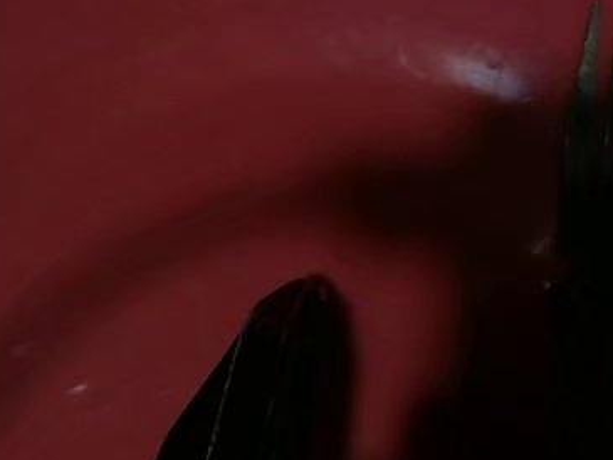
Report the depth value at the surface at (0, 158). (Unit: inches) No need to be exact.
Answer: 5
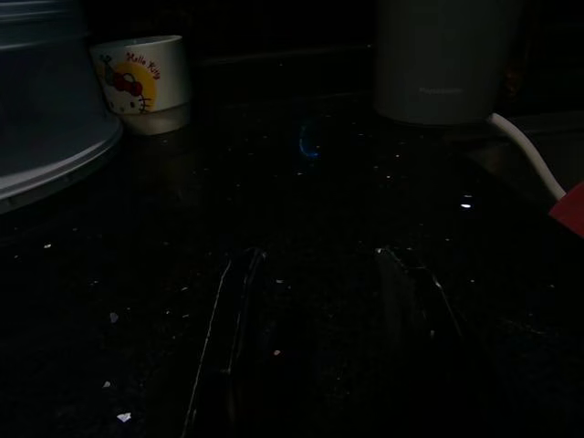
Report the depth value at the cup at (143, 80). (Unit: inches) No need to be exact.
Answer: 13
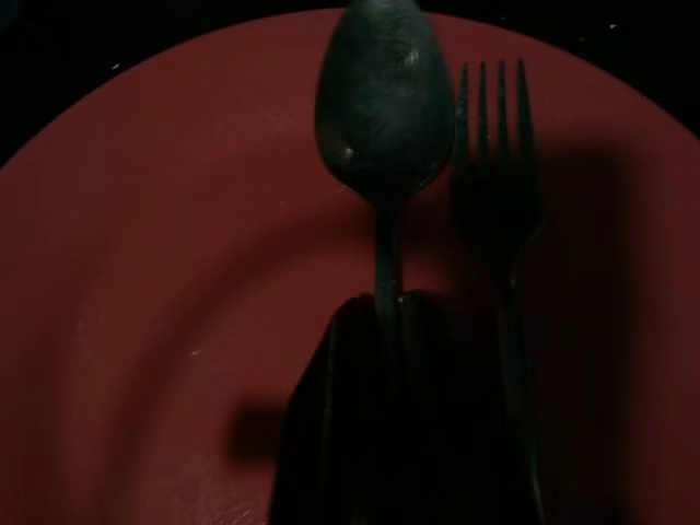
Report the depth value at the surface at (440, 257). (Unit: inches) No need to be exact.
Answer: 4
